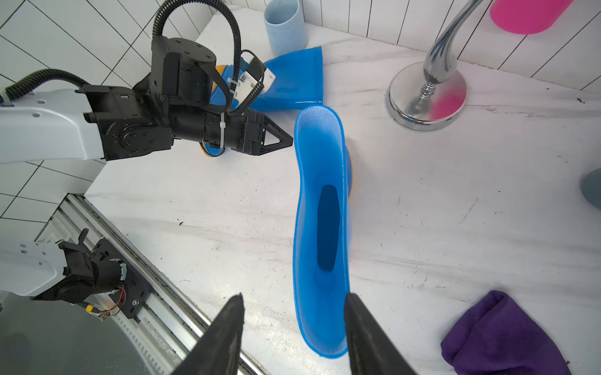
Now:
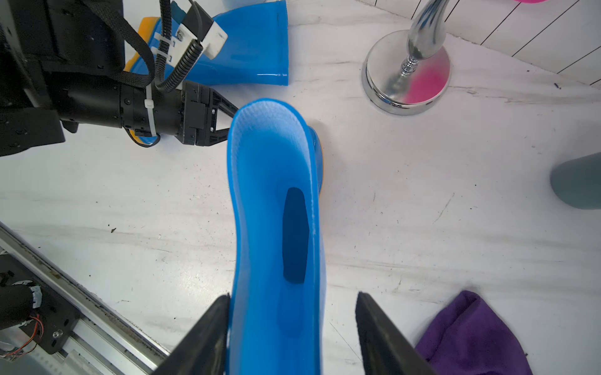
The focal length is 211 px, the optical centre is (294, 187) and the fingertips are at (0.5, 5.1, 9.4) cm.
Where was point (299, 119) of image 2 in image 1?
[338, 120]
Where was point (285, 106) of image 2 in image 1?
[328, 109]
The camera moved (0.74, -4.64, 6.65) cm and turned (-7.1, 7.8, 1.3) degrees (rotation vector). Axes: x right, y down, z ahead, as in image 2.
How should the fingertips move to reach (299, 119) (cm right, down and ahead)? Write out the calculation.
Match in image 1: (338, 120)
Lens distortion: small, but non-square pixels can throw off triangulation
Depth ≈ 10.3 cm
Right of the camera ≈ 0.3 cm
Down from the camera ≈ -3.1 cm
From the fingertips = (right, down, depth) - fingertips = (0.3, -3.1, 10.3) - (0.5, 5.1, 9.4) = (-0.2, -8.2, 0.9) cm
Between the fingers? no
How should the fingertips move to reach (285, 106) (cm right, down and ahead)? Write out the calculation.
Match in image 1: (328, 109)
Lens distortion: small, but non-square pixels can throw off triangulation
Depth ≈ 10.3 cm
Right of the camera ≈ -0.4 cm
Down from the camera ≈ -3.7 cm
From the fingertips = (right, down, depth) - fingertips = (-0.4, -3.7, 10.3) - (0.5, 5.1, 9.4) = (-0.9, -8.8, 0.9) cm
Between the fingers? no
